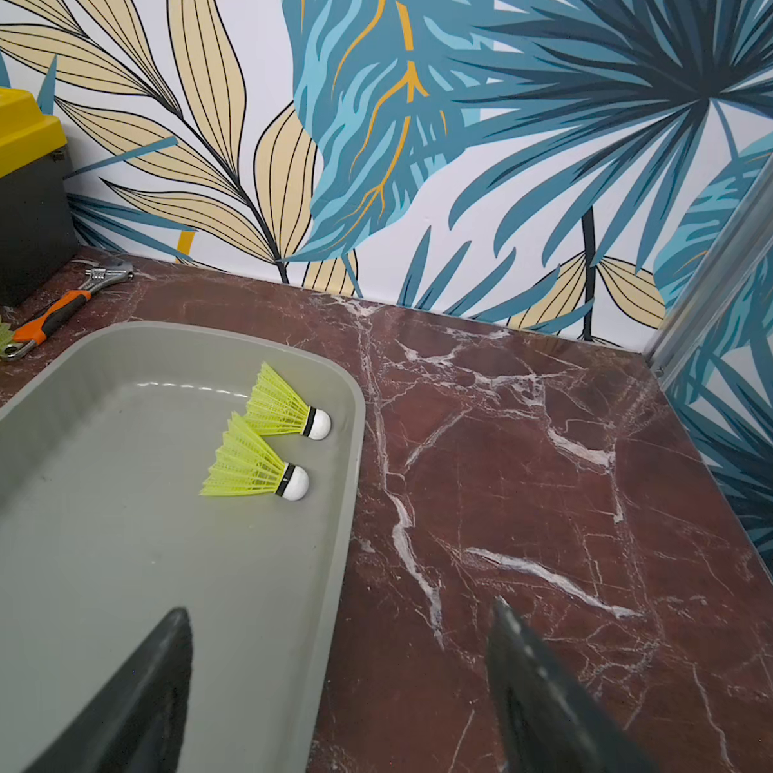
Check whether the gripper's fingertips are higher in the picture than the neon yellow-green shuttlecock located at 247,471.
Nope
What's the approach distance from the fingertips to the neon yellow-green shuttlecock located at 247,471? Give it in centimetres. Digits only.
21.8
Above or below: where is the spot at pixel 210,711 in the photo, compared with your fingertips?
Below
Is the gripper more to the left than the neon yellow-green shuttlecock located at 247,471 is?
Nope
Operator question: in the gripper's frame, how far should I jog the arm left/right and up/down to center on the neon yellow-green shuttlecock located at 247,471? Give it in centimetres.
left 7.5, then down 12.7
